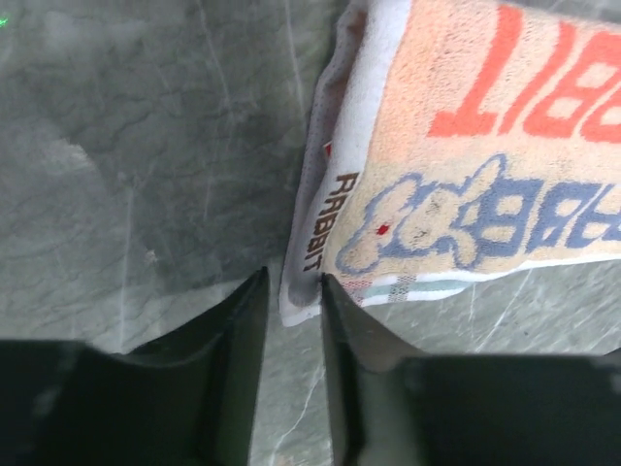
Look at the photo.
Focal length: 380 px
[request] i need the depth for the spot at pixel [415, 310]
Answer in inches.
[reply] 8.5in
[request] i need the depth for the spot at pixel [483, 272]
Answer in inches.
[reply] 7.5in
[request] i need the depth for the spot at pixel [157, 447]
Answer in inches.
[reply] 2.1in
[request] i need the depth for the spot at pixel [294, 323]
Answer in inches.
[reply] 7.0in
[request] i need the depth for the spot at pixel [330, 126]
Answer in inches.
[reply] 5.1in
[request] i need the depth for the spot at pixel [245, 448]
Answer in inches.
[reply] 4.0in
